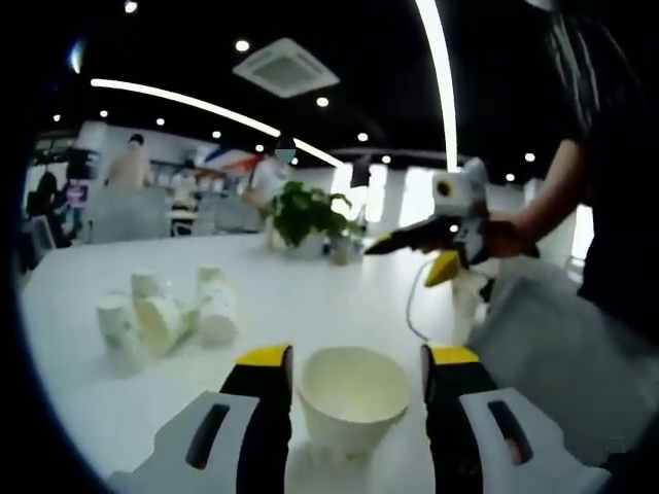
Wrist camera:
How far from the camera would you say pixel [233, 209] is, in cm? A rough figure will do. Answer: Depth: 245cm.
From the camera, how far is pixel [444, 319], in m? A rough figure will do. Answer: The depth is 0.44m.
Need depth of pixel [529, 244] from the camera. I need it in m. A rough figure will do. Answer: 0.24m or so.
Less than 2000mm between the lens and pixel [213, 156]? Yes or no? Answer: no
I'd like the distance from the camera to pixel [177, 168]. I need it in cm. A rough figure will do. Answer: Roughly 345cm.
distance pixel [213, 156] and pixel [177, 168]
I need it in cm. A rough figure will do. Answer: Best guess: 105cm.
